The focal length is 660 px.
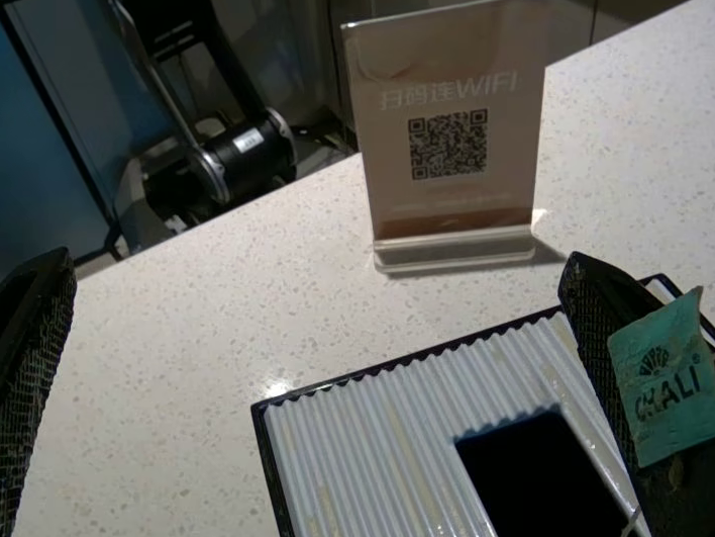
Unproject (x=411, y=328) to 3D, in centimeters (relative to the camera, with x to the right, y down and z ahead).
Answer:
(3.1, 3.6, 40.4)

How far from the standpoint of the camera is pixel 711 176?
0.459 metres

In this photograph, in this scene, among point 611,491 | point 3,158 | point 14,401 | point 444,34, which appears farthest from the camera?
point 3,158

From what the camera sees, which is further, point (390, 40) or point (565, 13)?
point (565, 13)

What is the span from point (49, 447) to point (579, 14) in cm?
83.6

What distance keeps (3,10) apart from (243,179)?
0.710 meters

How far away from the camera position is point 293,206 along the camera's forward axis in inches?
19.53

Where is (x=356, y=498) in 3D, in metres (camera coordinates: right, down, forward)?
(0.000, 0.060, 0.171)

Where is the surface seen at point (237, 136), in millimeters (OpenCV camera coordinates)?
(-227, -247, 1230)

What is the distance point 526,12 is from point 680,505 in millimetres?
293

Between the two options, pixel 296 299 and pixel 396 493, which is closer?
pixel 396 493

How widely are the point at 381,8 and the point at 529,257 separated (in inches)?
43.48

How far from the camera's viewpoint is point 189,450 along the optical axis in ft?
1.178

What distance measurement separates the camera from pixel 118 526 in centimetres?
32.9

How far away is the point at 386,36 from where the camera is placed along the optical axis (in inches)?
13.67

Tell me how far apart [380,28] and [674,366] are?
0.284 metres

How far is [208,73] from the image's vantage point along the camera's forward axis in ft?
5.711

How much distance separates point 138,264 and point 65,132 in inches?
51.50

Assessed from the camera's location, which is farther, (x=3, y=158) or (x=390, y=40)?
(x=3, y=158)

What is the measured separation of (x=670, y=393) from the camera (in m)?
0.097

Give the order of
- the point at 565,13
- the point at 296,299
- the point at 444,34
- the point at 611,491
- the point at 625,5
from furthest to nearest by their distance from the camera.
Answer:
the point at 565,13 > the point at 625,5 > the point at 296,299 > the point at 444,34 > the point at 611,491

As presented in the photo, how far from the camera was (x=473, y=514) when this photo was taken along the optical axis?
16.6 cm

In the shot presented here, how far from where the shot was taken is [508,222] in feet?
1.431
